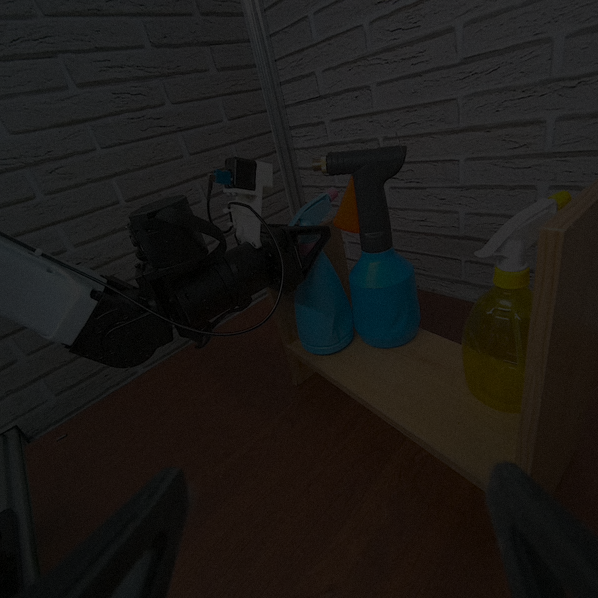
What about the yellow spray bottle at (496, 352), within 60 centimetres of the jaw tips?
yes

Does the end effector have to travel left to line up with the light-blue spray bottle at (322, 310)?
yes

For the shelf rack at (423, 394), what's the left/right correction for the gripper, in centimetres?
right by 9.6 centimetres

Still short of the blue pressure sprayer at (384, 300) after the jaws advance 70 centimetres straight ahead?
no

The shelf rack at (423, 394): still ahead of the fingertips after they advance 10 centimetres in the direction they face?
yes

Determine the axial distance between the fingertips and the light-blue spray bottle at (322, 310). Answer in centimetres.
~34.0 centimetres

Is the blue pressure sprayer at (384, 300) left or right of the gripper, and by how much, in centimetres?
right by 5.3 centimetres

